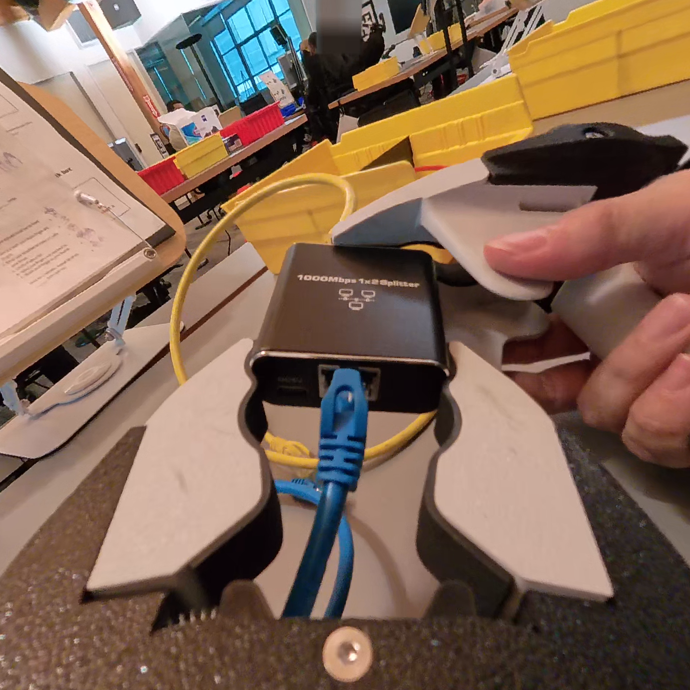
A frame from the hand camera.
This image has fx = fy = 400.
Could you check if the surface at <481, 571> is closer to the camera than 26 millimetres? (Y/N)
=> N
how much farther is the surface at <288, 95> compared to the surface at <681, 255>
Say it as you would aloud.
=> Four thousand eight hundred eighty-two millimetres
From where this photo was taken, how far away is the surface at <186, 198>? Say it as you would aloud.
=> One thousand nine hundred ninety-five millimetres
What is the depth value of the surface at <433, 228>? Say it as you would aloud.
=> One hundred thirty-six millimetres
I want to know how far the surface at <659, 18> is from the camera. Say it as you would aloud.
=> Five hundred twenty-two millimetres
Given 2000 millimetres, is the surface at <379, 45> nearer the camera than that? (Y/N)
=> N
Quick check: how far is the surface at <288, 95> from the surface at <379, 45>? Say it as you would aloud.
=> One thousand seven hundred seventy-five millimetres
